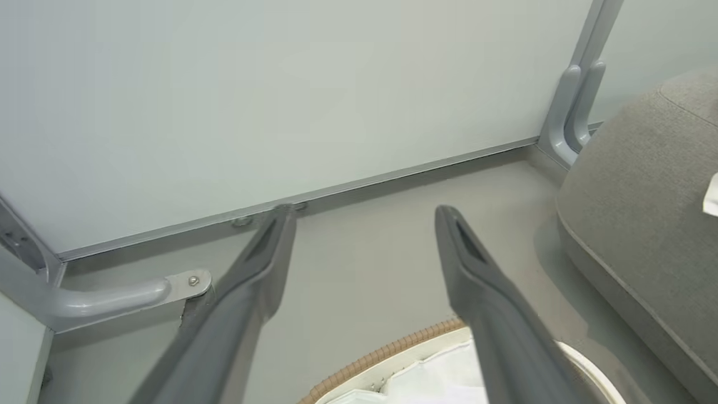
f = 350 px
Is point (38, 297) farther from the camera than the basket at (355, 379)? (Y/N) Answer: Y
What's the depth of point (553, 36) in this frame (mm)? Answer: Approx. 608 millimeters
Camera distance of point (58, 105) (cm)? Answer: Approx. 40.8 centimeters
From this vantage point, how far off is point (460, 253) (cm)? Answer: Approx. 8.9 centimeters
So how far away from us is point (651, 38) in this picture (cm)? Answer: Approx. 69.5 centimeters
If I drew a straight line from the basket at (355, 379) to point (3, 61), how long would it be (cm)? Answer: Approx. 51.4 centimeters
